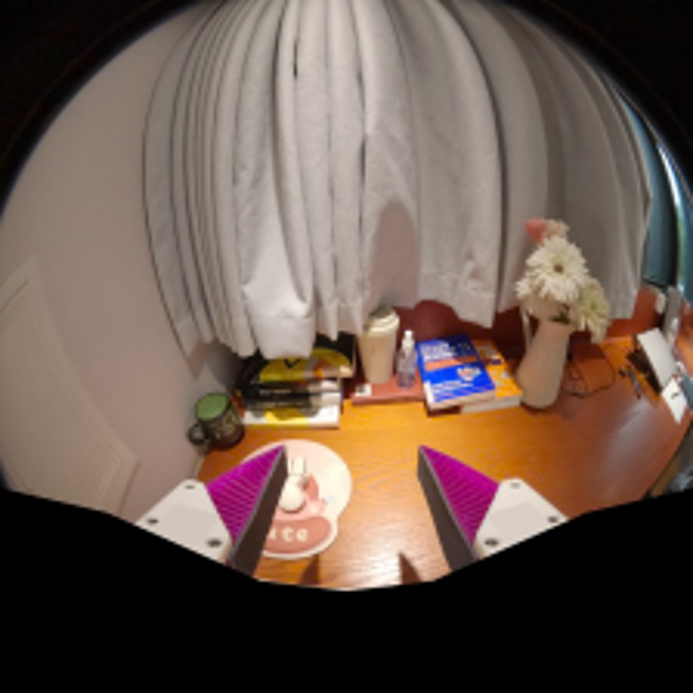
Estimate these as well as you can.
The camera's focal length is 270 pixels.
Operator: How far does the camera sit from point (490, 252) (meters)? Digits only.
Robot: 0.387
Operator: Tell me which of point (515, 369) and point (146, 419) sits nearer to the lens.
Robot: point (146, 419)
Operator: Is point (233, 224) nearer to the camera than point (267, 301), or the other way round?
Robot: point (233, 224)
Operator: From this vantage point, how far off is point (273, 134) (meters)? Digits only.
Robot: 0.289
Operator: Would point (372, 221) be more than 0.71m from the camera in this shot?
Robot: no
